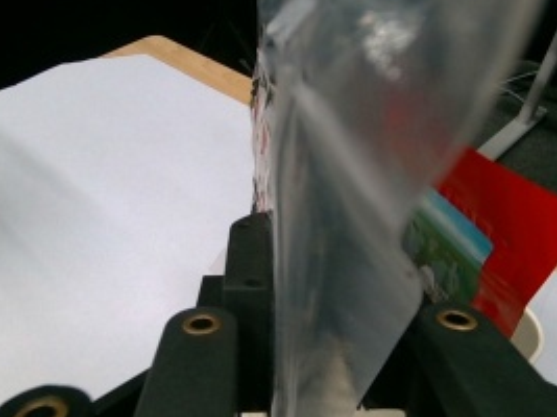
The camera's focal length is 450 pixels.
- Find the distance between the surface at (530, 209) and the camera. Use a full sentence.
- The estimated depth of the surface at (530, 209) from the camera is 6.5 inches.
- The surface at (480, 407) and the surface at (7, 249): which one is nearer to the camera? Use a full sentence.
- Of the surface at (480, 407) and the surface at (7, 249), nearest the camera position is the surface at (480, 407).
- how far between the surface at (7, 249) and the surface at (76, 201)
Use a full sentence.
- The surface at (7, 249) and the surface at (76, 201) are 3.2 inches apart.
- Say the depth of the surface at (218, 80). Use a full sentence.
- From where the picture was taken, the surface at (218, 80) is about 25.8 inches away.
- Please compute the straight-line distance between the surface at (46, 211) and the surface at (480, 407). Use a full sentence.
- A straight line from the surface at (46, 211) to the surface at (480, 407) would be 19.1 inches long.
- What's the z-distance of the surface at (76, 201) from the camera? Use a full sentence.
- The estimated depth of the surface at (76, 201) from the camera is 18.5 inches.
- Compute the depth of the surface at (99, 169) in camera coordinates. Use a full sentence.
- The camera is separated from the surface at (99, 169) by 19.9 inches.
